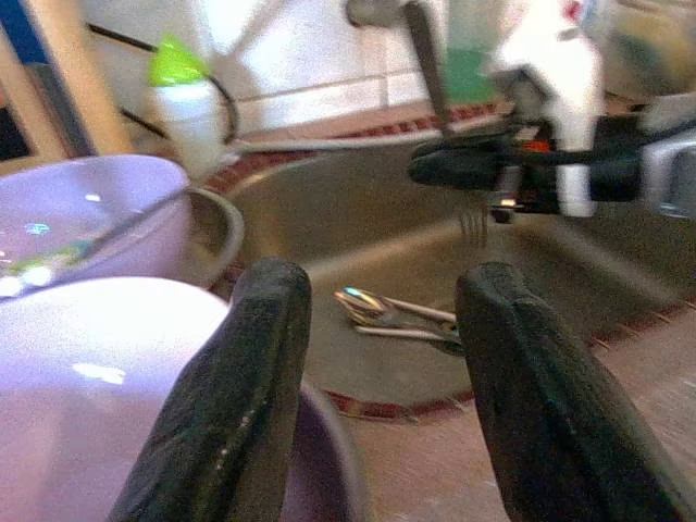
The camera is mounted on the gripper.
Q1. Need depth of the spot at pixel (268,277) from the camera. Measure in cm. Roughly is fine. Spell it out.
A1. Nine centimetres.

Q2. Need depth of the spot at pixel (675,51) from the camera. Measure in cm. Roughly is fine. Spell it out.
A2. Forty-five centimetres.

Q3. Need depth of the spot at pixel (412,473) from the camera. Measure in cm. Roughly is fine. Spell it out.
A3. Sixteen centimetres.

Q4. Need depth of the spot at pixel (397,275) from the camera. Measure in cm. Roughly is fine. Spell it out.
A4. Fifty-one centimetres.

